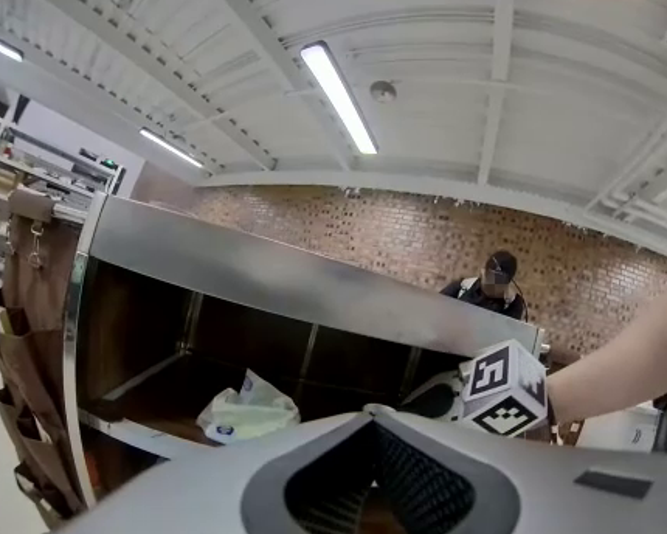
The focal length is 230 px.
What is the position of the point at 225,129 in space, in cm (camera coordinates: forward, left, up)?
(266.4, 135.9, 173.6)

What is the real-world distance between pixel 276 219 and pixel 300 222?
0.380 m

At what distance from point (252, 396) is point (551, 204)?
2.894 metres

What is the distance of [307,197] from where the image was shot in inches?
117.67

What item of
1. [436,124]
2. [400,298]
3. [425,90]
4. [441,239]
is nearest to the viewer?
[400,298]

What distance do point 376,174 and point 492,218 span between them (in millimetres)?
1381

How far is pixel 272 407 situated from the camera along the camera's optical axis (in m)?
0.321

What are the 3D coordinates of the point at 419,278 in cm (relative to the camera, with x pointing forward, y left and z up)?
(219.9, -84.7, -10.5)

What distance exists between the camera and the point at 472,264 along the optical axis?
6.635 feet

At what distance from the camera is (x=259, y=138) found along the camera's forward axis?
2993 mm

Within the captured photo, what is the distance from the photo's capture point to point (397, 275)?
2.292m

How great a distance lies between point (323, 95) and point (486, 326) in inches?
95.49

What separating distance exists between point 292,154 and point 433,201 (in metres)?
2.045

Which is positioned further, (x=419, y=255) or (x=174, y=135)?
(x=174, y=135)

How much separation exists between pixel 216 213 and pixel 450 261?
351.7 centimetres

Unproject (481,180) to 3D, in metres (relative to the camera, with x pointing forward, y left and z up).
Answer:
(2.116, -1.512, 0.941)

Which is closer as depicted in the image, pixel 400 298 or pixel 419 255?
pixel 400 298

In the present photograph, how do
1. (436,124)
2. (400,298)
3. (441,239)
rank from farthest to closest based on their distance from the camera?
(441,239) > (436,124) > (400,298)

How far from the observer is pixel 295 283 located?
0.852ft

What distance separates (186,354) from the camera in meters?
0.578

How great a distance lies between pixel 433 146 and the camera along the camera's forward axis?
7.087 feet

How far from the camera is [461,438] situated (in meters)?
0.064

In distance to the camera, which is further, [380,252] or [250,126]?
[250,126]
